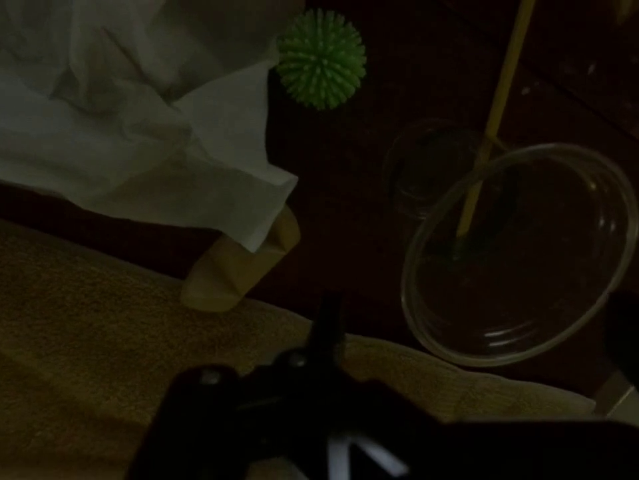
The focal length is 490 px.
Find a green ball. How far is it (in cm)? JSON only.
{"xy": [321, 61], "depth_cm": 19.8}
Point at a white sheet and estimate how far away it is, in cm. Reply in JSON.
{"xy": [118, 127], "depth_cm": 20.1}
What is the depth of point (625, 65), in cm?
26.8
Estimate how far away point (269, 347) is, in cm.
28.7
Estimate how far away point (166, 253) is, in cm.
25.1
